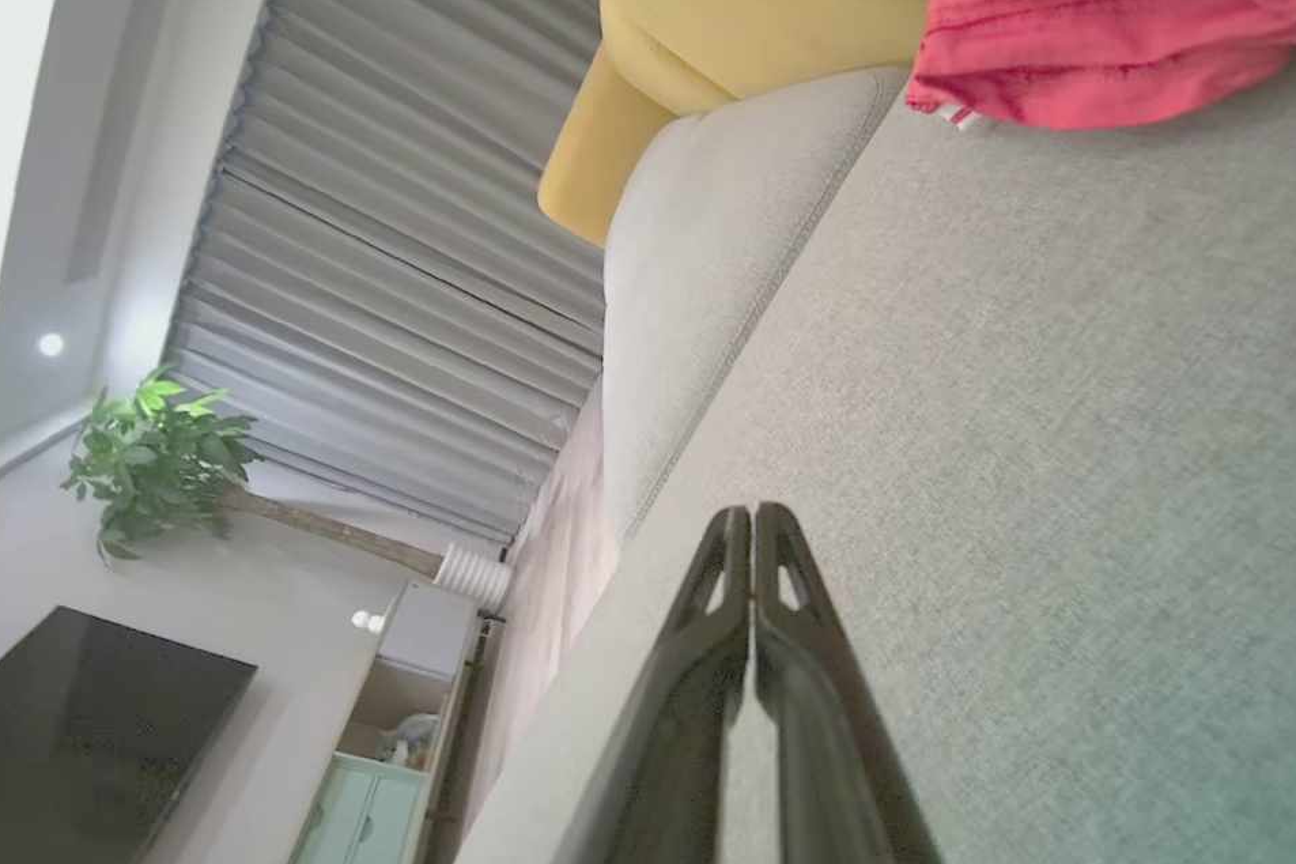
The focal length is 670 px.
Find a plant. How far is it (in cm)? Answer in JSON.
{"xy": [152, 456], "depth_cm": 264.3}
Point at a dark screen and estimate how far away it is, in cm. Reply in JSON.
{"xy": [38, 746], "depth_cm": 193.5}
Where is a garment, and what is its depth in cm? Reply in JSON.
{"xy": [1168, 11], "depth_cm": 15.2}
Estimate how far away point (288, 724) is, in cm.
250.6
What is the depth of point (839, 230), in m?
0.359
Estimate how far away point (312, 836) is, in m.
1.943
